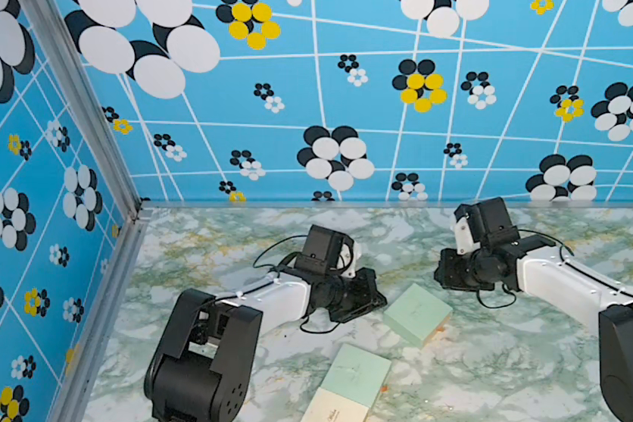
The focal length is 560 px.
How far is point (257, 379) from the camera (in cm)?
96.8
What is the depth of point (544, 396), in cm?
94.2
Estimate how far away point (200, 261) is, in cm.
113.3
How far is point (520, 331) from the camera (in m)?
1.029
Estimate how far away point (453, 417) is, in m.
0.923
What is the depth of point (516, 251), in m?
0.758
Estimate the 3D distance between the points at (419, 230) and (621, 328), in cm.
65.4
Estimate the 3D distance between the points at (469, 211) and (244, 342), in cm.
43.2
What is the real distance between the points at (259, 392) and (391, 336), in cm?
25.3
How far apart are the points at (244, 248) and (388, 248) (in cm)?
29.8
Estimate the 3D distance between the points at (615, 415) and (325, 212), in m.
0.762
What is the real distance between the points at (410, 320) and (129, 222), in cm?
69.5
